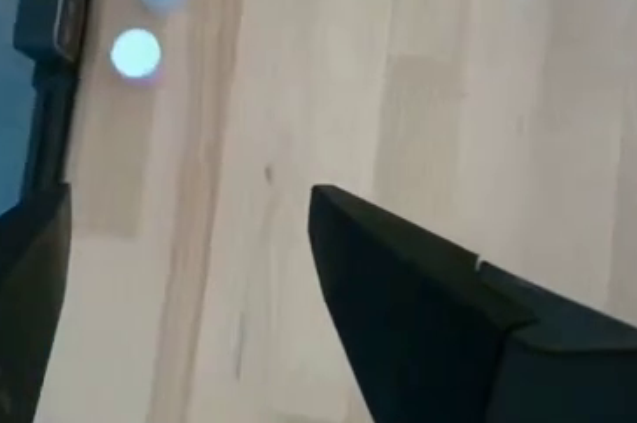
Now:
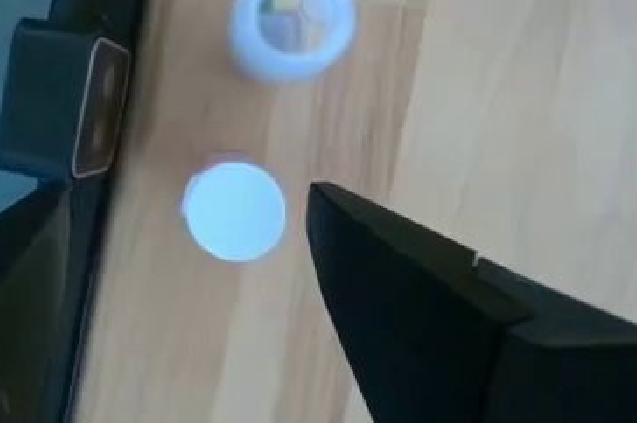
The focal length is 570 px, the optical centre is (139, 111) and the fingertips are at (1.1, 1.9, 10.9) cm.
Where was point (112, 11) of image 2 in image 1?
out of view
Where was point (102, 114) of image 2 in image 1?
[69, 24]
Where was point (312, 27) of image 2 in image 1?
out of view
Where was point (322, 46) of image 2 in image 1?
out of view
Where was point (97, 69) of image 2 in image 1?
out of view
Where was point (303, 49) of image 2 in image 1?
out of view
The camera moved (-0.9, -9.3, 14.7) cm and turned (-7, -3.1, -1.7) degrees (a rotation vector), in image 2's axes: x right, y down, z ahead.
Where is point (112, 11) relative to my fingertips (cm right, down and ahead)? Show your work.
Match in image 1: out of view, so can't triangulate
Estimated depth ≈ 20.4 cm
Right of the camera = (x - centre x) × depth / focal length = (112 - 139) × 20.4 / 570 = -1.0 cm
Down from the camera = (y - centre y) × depth / focal length = (11 - 111) × 20.4 / 570 = -3.6 cm
Offset = (right, down, depth) - fingertips = (-1.0, -3.6, 20.4) - (1.1, 1.9, 10.9) = (-2.1, -5.5, 9.5) cm
Would the fingertips close on that exact spot? no
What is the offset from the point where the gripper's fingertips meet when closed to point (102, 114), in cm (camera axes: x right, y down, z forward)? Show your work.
Match in image 1: (69, 24)
Lens distortion: small
Corrected for the turn = (69, 24) rotated by (7, 3.1, 1.7) degrees = (102, -50)
Disparity in y = -50 - 114 = -164 px
Pixels from centre = -50 - 111 = -161 px
Depth = (focal length × move down - pixels from centre × move ahead) / disparity = (570 × (-9.3) - (-161) × 14.7) / (-164) = (-5301 - (-2366.7)) / (-164) = -2934.3 / (-164) = 17.9 cm
Right of the camera = (x - centre x) × depth / focal length = (102 - 139) × 17.9 / 570 = -1.2 cm
Down from the camera = (y - centre y) × depth / focal length = (114 - 111) × 17.9 / 570 = 0.1 cm
Offset = (right, down, depth) - fingertips = (-1.2, 0.1, 17.9) - (1.1, 1.9, 10.9) = (-2.3, -1.8, 7.0) cm
Would the fingertips close on that exact spot? no
